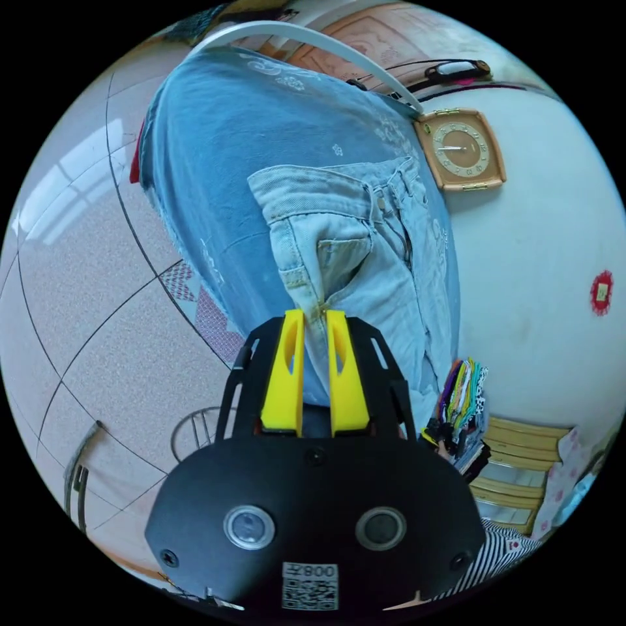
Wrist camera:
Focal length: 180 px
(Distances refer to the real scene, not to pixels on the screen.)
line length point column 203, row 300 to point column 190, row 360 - 25.1 cm.
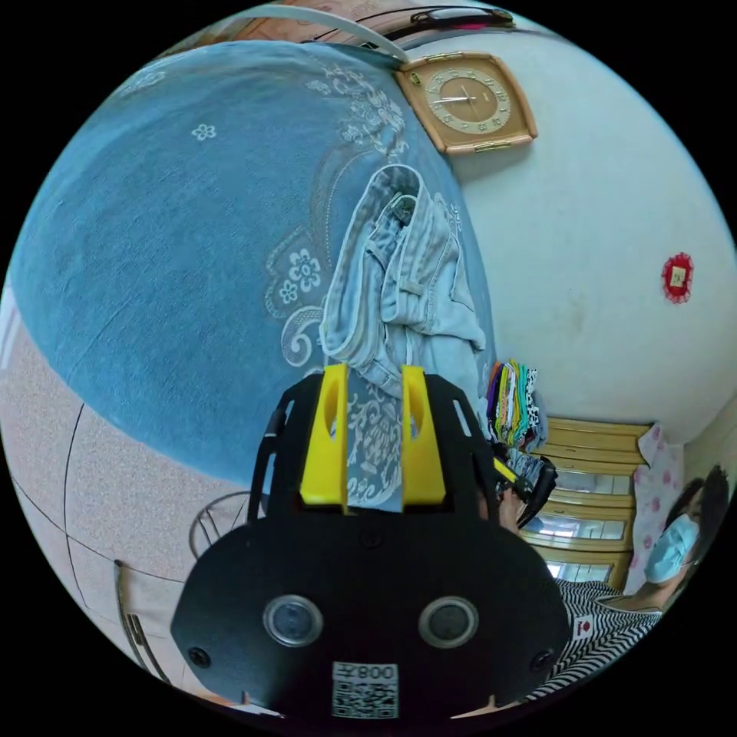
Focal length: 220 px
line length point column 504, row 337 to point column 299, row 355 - 143.9 cm.
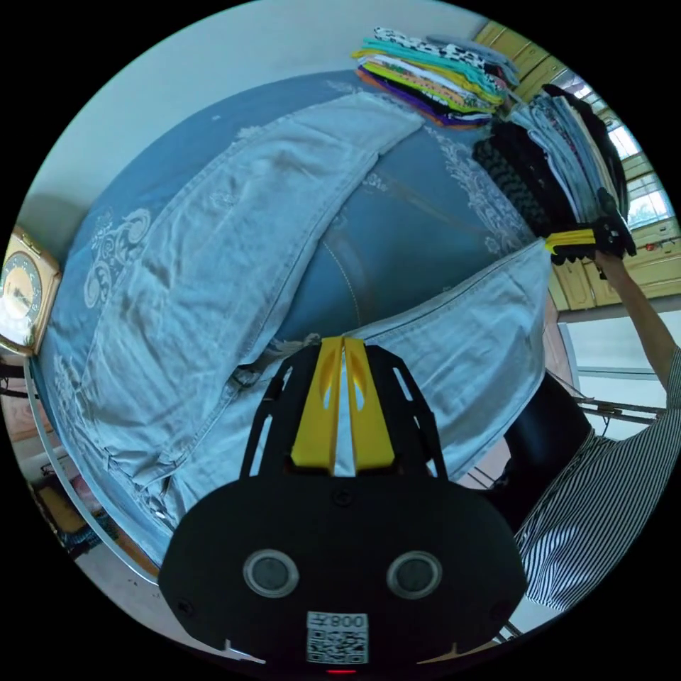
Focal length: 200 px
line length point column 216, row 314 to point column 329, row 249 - 19.6 cm.
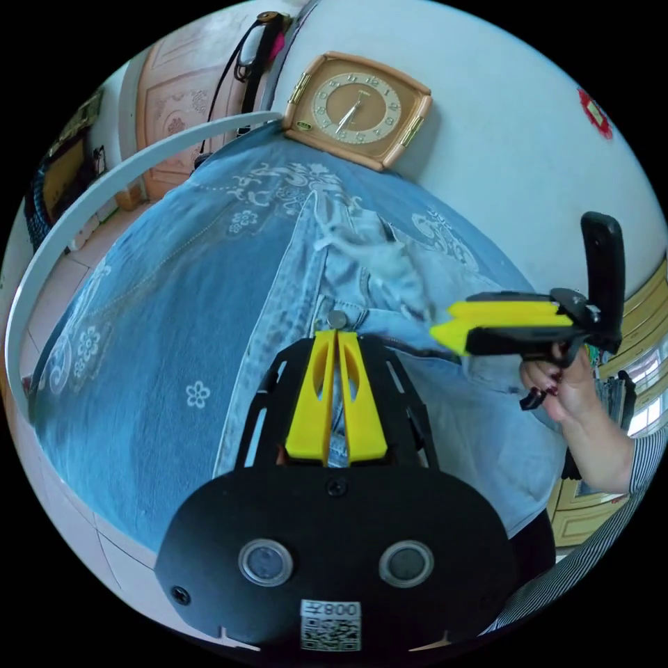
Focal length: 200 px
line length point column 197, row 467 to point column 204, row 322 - 14.8 cm.
